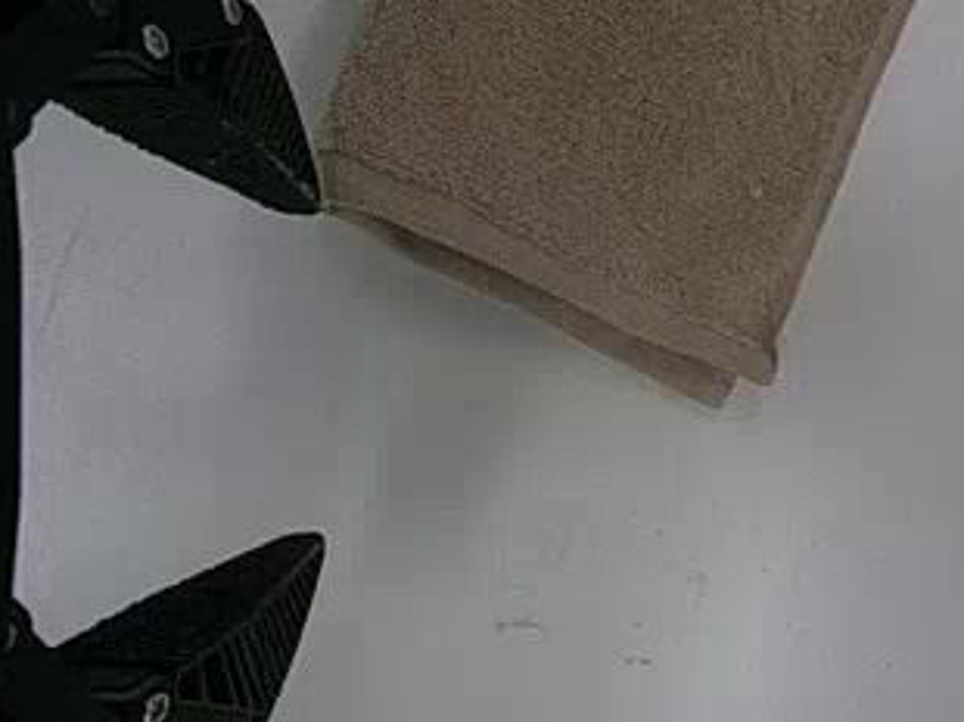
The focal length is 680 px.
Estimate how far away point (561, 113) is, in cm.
21.8
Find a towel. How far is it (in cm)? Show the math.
Location: (592, 147)
Edges: (357, 36), (827, 209)
Size in pixels = √((827 − 357)² + (209 − 36)²) = 501 px
Actual size ≈ 17.0 cm
Depth = focal length × actual size / size in pixels = 680 × 17.0 / 501 = 23.1 cm
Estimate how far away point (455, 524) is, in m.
0.228
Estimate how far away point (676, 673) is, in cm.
25.6
